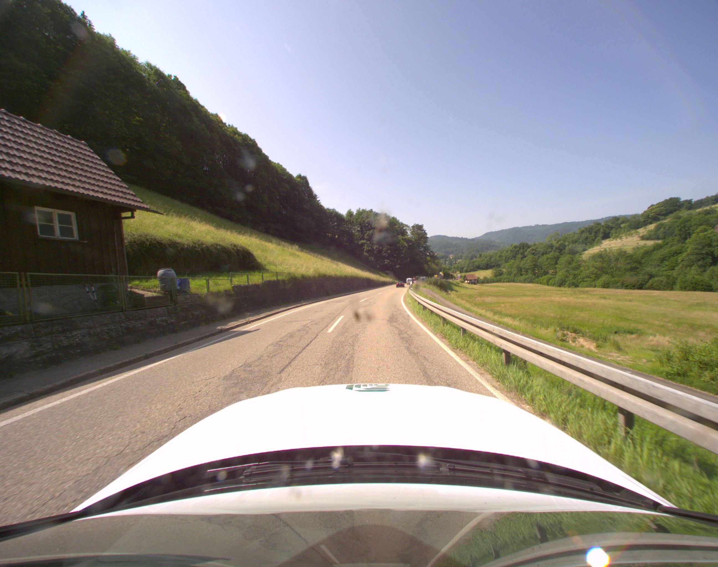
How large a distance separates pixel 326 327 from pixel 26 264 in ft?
25.1

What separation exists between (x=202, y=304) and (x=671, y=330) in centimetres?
5638

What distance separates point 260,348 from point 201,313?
4951 millimetres

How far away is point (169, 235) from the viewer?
15065mm

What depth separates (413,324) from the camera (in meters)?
9.37

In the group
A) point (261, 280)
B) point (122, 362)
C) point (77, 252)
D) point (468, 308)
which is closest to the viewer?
point (122, 362)

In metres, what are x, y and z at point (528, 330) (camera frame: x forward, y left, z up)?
(28.44, -17.43, -5.05)

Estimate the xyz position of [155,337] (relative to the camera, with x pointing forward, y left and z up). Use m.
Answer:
(7.64, 5.93, -1.57)

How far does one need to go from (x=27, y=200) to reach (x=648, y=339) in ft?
170

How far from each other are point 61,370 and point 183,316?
4109 millimetres

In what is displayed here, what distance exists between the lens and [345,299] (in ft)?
75.4

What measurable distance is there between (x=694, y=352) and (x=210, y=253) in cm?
3243

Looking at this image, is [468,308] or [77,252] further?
[468,308]

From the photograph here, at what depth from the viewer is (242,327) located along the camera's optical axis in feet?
32.4

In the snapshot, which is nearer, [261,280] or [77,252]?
[77,252]

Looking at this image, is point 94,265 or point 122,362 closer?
point 122,362

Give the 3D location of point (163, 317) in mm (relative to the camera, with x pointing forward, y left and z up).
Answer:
(8153, 6075, -1065)

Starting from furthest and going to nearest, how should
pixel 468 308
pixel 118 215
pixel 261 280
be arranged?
pixel 468 308 → pixel 261 280 → pixel 118 215

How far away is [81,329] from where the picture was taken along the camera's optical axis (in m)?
5.72

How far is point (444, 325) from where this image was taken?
814 centimetres

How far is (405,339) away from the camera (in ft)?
23.0

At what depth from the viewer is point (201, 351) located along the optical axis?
6.41 metres

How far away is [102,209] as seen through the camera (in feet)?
26.9
